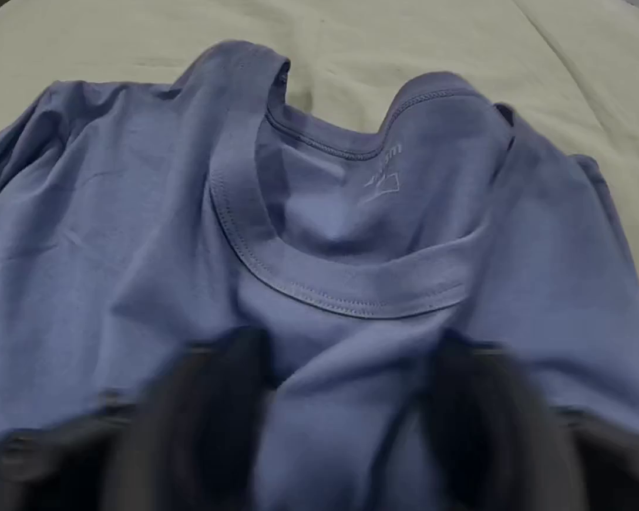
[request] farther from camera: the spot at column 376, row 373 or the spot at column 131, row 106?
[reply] the spot at column 131, row 106
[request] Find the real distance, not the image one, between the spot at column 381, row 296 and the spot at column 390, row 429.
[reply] 55 mm
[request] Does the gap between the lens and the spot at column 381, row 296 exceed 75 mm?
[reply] yes
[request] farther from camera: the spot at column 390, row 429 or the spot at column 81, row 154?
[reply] the spot at column 81, row 154
